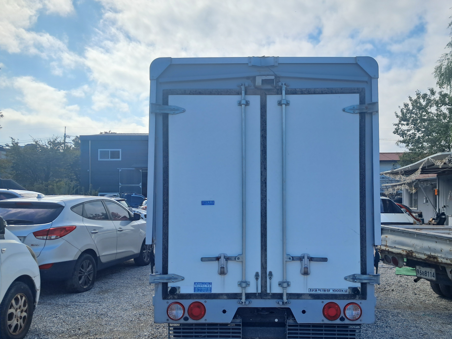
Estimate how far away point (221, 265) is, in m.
3.082
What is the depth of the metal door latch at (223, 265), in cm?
310.7
